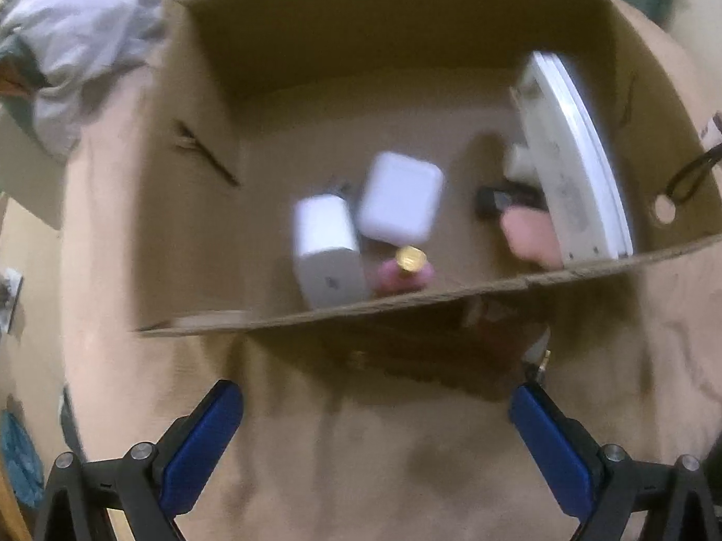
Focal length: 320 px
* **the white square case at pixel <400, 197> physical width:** 4 cm
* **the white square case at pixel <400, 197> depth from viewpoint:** 17 cm
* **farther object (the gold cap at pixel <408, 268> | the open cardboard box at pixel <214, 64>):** The open cardboard box
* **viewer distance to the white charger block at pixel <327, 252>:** 13 cm
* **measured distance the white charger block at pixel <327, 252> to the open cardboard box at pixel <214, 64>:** 15 cm
